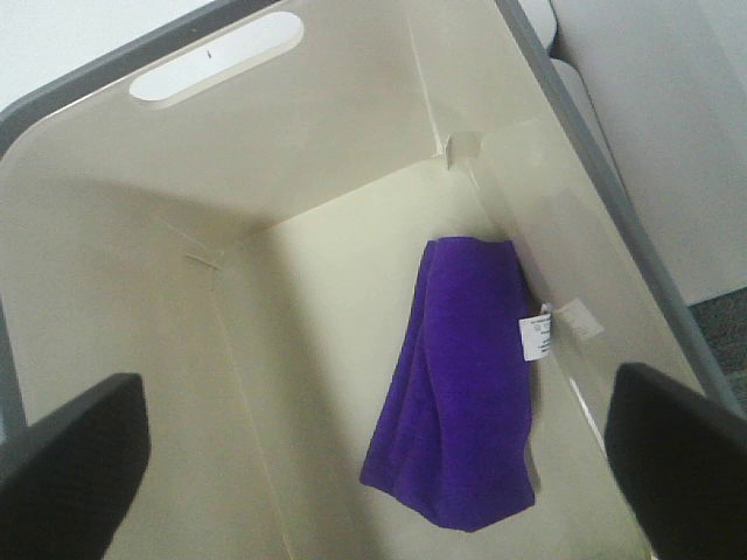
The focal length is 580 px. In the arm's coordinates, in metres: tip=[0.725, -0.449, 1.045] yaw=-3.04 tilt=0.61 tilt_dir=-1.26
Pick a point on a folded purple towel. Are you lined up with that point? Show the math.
Folded purple towel: pixel (461, 379)
Going straight down, the gripper lands at: (420, 403)
Offset right in the image ~ 0.026 m
Offset up in the image ~ 0.014 m
Image right, in the arm's axes = (cos(yaw), sin(yaw)) = (cos(-3.04), sin(-3.04)) = (-0.995, -0.101)
Image up, in the arm's axes = (-sin(yaw), cos(yaw)) = (0.101, -0.995)
Move = offset right * image right + offset up * image up = 0.026 * (-0.995, -0.101) + 0.014 * (0.101, -0.995) = (-0.024, -0.017) m
Target = tip + move = (0.725, -0.449) + (-0.024, -0.017) = (0.701, -0.466) m
Length of the move = sqrt((-0.024)**2 + (-0.017)**2) = 0.029 m
Lined up (within 0.02 m)? 0.029 >= 0.02, so no
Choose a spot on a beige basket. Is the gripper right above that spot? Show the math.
Beige basket: pixel (235, 175)
Going straight down, the gripper lands at: (420, 403)
Offset right in the image ~ -0.109 m
Offset up in the image ~ 0.136 m
Image right, in the arm's axes = (cos(yaw), sin(yaw)) = (cos(-3.04), sin(-3.04)) = (-0.995, -0.101)
Image up, in the arm's axes = (-sin(yaw), cos(yaw)) = (0.101, -0.995)
Move = offset right * image right + offset up * image up = -0.109 * (-0.995, -0.101) + 0.136 * (0.101, -0.995) = (0.122, -0.124) m
Target = tip + move = (0.725, -0.449) + (0.122, -0.124) = (0.847, -0.573) m
Length of the move = sqrt(0.122**2 + (-0.124)**2) = 0.174 m
Lined up (within 0.02 m)? 0.174 >= 0.02, so no
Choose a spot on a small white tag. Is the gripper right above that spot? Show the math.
Small white tag: pixel (536, 336)
Going straight down, the gripper lands at: (420, 403)
Offset right in the image ~ 0.071 m
Offset up in the image ~ 0.040 m
Image right, in the arm's axes = (cos(yaw), sin(yaw)) = (cos(-3.04), sin(-3.04)) = (-0.995, -0.101)
Image up, in the arm's axes = (-sin(yaw), cos(yaw)) = (0.101, -0.995)
Move = offset right * image right + offset up * image up = 0.071 * (-0.995, -0.101) + 0.040 * (0.101, -0.995) = (-0.067, -0.047) m
Target = tip + move = (0.725, -0.449) + (-0.067, -0.047) = (0.658, -0.496) m
Length of the move = sqrt((-0.067)**2 + (-0.047)**2) = 0.082 m
Lined up (within 0.02 m)? 0.082 >= 0.02, so no
